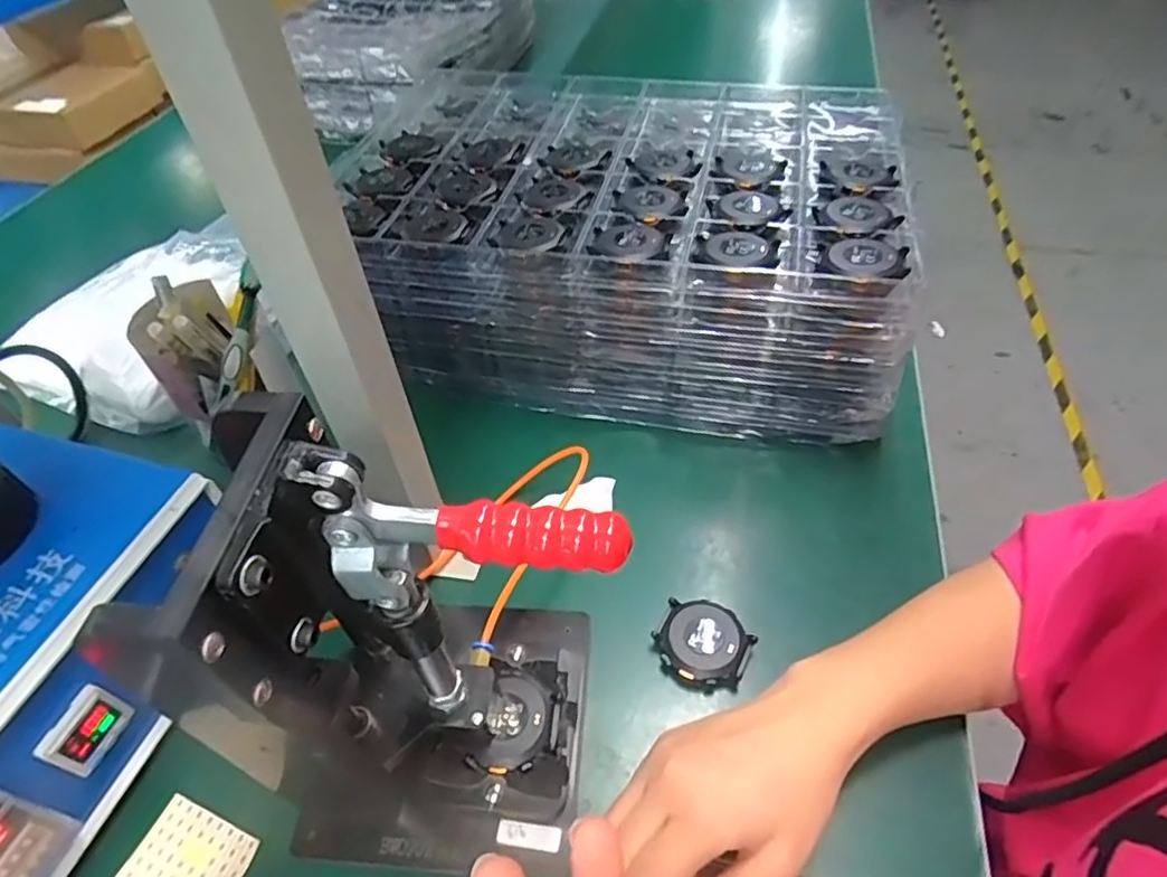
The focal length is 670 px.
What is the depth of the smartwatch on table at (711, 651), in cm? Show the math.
Edges: (653, 631), (742, 676)
True span ≈ 5.9 cm
Span in the image = √((742 - 653)² + (676 - 631)²) = 100 px
Depth = focal length · true span / span in the image = 670 · 5.9 / 100 = 39.5 cm
